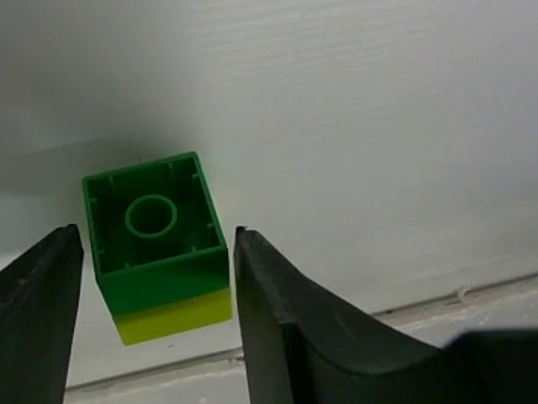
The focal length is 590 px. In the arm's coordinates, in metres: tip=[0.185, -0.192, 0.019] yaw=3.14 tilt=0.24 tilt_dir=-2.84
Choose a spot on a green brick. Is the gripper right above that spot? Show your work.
Green brick: at (157, 245)
Going straight down, the gripper lands at: (155, 238)
Error right in the image ≈ 0.000 m
Error up in the image ≈ 0.003 m
Image right, in the arm's axes = (cos(yaw), sin(yaw)) = (cos(3.14), sin(3.14)) = (-1.000, 0.002)
Image up, in the arm's axes = (-sin(yaw), cos(yaw)) = (-0.002, -1.000)
Move = error right * image right + error up * image up = 0.000 * (-1.000, 0.002) + 0.003 * (-0.002, -1.000) = (0.000, -0.003) m
New position = tip + move = (0.185, -0.192) + (0.000, -0.003) = (0.185, -0.195) m
Distance to move = sqrt(0.000^2 + (-0.003)^2) = 0.003 m
Lined up (within 0.02 m)? 0.003 < 0.02, so yes
